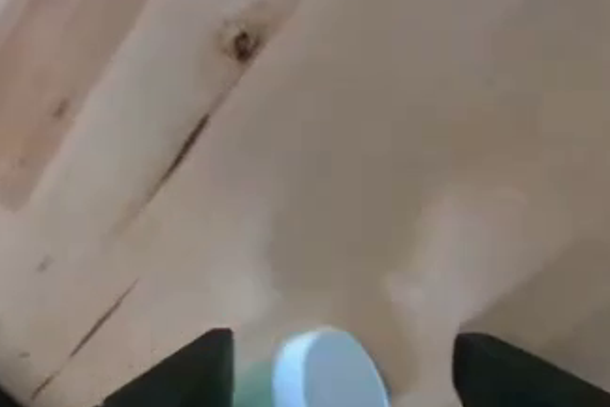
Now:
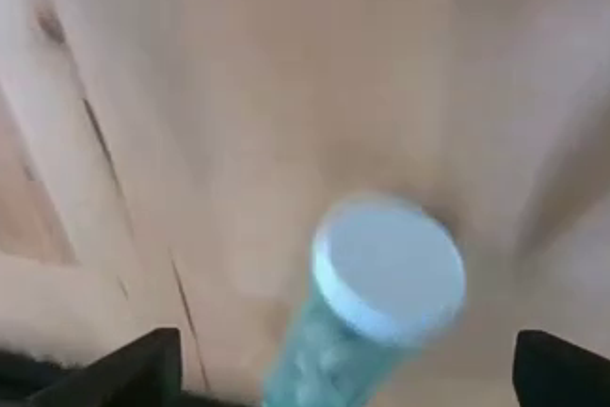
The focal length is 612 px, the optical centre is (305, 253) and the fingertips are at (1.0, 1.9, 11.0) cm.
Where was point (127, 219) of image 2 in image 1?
[126, 222]
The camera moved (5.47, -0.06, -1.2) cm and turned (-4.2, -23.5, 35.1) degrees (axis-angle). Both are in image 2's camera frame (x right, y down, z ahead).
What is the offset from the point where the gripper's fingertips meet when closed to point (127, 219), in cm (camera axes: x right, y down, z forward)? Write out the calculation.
Match in image 1: (126, 222)
Lens distortion: small
Corrected for the turn = (126, 222) rotated by (4.2, 23.5, -35.1) degrees = (368, 212)
Disparity in x = 368 - 127 = 241 px
Pixels from centre = 368 - 305 = 63 px
Depth = (focal length * move right - pixels from centre * move ahead) / disparity = (612 * 5.47 - 63 * (-1.2)) / 241 = (3347.64 - (-75.6)) / 241 = 3423.24 / 241 = 14.2 cm
Right of the camera = (x - centre x) * depth / focal length = (127 - 305) * 14.2 / 612 = -4.1 cm
Down from the camera = (y - centre y) * depth / focal length = (219 - 253) * 14.2 / 612 = -0.8 cm
From the fingertips = (right, down, depth) - fingertips = (-4.1, -0.8, 14.2) - (1.0, 1.9, 11.0) = (-5.1, -2.7, 3.2) cm
Would the fingertips close on that exact spot? no
